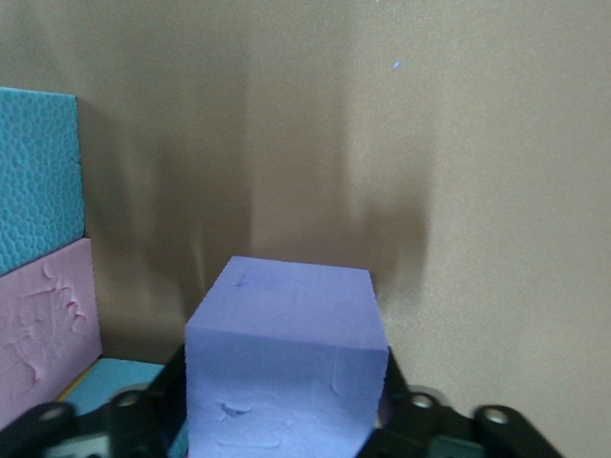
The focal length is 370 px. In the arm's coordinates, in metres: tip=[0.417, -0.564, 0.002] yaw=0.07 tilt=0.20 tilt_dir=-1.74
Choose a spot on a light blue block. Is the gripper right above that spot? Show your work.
Light blue block: pixel (41, 183)
Spot straight below the gripper: (287, 360)
Offset right in the image: about -0.083 m
Offset up in the image: about 0.088 m
Image right, in the arm's axes = (cos(yaw), sin(yaw)) = (cos(0.07), sin(0.07)) = (0.998, 0.070)
Image up, in the arm's axes = (-sin(yaw), cos(yaw)) = (-0.070, 0.998)
Move = offset right * image right + offset up * image up = -0.083 * (0.998, 0.070) + 0.088 * (-0.070, 0.998) = (-0.089, 0.082) m
Goal = tip + move = (0.417, -0.564) + (-0.089, 0.082) = (0.328, -0.482) m
Distance to move = sqrt((-0.089)^2 + 0.082^2) = 0.121 m
Lined up (within 0.02 m)? 0.121 >= 0.02, so no
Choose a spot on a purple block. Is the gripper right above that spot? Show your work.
Purple block: pixel (287, 347)
Spot straight below the gripper: (287, 360)
Offset right in the image: about 0.008 m
Offset up in the image: about 0.045 m
Image right, in the arm's axes = (cos(yaw), sin(yaw)) = (cos(0.07), sin(0.07)) = (0.998, 0.070)
Image up, in the arm's axes = (-sin(yaw), cos(yaw)) = (-0.070, 0.998)
Move = offset right * image right + offset up * image up = 0.008 * (0.998, 0.070) + 0.045 * (-0.070, 0.998) = (0.005, 0.045) m
Goal = tip + move = (0.417, -0.564) + (0.005, 0.045) = (0.422, -0.519) m
Distance to move = sqrt(0.005^2 + 0.045^2) = 0.045 m
Lined up (within 0.02 m)? 0.045 >= 0.02, so no
